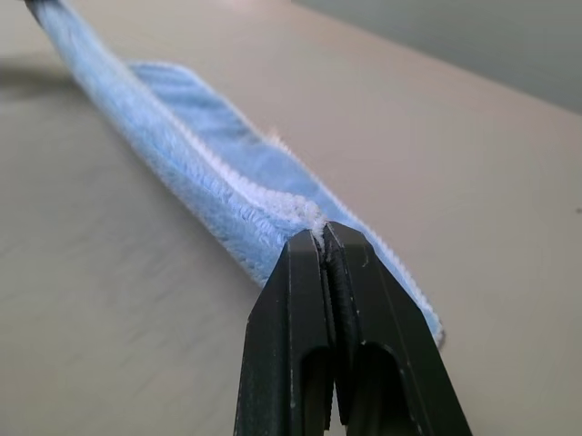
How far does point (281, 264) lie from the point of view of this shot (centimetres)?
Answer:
approx. 7.6 cm
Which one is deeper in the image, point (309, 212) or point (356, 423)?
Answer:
point (309, 212)
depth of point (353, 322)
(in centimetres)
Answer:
approx. 6.2 cm
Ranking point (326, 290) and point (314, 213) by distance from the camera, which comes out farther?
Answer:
point (314, 213)
